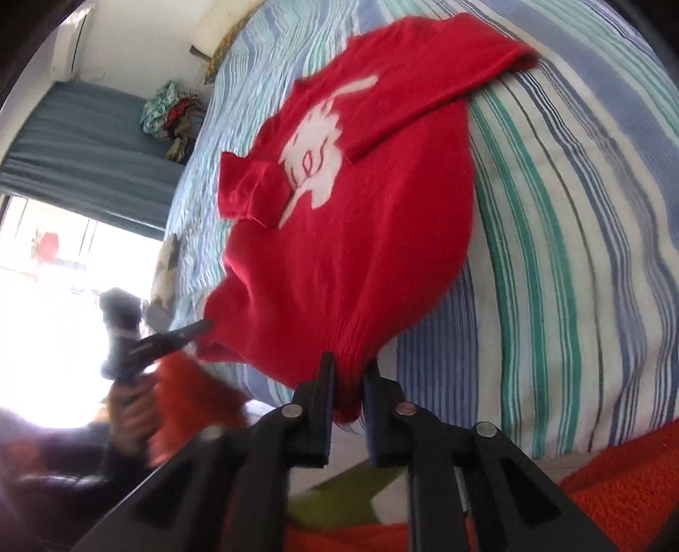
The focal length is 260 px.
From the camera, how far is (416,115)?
0.572 feet

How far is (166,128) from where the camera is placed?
160.7cm

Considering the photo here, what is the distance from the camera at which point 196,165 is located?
88.9 centimetres

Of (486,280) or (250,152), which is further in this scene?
(250,152)

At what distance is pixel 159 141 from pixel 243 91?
5.413 ft

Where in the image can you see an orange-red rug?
[627,488]

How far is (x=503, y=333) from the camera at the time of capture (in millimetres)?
130

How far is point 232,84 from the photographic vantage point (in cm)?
100.3

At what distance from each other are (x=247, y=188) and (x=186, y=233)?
1.467 feet

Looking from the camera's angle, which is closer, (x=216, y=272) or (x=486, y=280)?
(x=486, y=280)

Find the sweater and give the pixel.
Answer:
(352, 238)

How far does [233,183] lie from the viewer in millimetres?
424

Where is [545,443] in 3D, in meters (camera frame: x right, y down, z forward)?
(0.116, 0.086, 0.098)

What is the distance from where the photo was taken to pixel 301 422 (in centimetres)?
7.4

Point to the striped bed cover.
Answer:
(573, 254)

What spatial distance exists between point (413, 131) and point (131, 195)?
7.287ft

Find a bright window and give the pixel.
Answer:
[51,297]

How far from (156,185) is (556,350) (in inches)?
92.65

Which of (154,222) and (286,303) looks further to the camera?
(154,222)

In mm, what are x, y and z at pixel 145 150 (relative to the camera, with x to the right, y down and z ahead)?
(-1748, -1257, 1570)

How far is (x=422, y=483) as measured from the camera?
4.7cm
